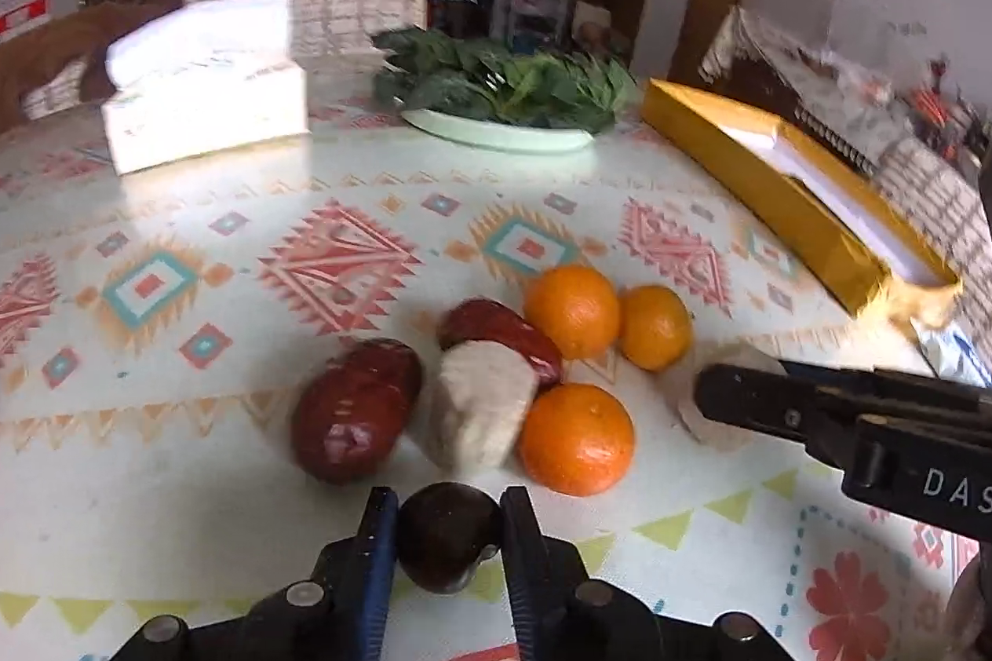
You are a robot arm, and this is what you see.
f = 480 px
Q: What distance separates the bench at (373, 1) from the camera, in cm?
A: approximately 63.2 centimeters
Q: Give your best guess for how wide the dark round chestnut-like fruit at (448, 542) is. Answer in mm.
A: approximately 29 millimeters
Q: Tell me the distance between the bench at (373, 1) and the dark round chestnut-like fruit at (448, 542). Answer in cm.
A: approximately 86.1 centimeters
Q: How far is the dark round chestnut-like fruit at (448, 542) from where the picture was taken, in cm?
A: approximately 11.2 centimeters
